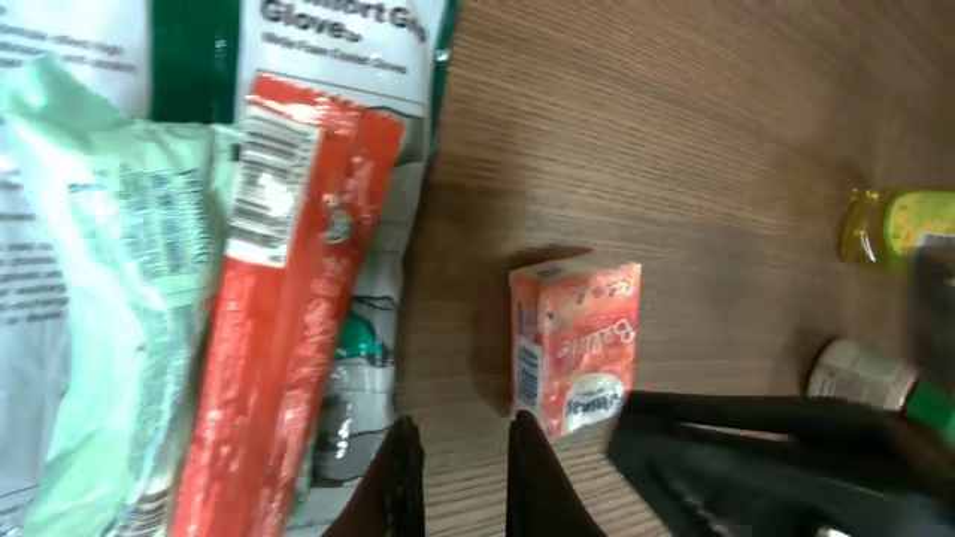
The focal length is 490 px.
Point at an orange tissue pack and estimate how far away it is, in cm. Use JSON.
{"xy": [575, 343], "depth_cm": 19.5}
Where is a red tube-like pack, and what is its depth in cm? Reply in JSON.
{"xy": [284, 299], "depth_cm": 10.8}
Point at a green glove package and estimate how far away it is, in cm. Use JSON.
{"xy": [351, 44], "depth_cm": 13.8}
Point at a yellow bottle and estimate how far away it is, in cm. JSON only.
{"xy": [881, 224], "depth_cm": 32.9}
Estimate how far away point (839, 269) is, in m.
0.362
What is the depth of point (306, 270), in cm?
10.8
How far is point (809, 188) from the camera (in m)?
0.313
